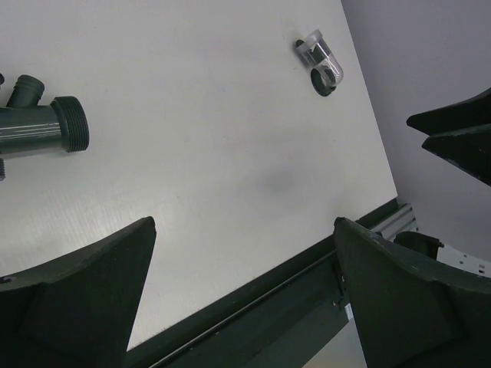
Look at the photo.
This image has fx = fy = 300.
Looking at the dark grey fitting at (326, 73), how wide is it, in mm? A rough figure will do. Tell me briefly. Answer: About 52 mm across.
Report the depth value at the dark grey fitting at (326, 73). (in mm) A rough figure will do. Tell me briefly. Answer: The dark grey fitting at (326, 73) sits about 635 mm away.
Work out how long the dark grey fitting at (326, 73) is. (in mm) A rough figure will do. Tell me briefly. Answer: around 124 mm
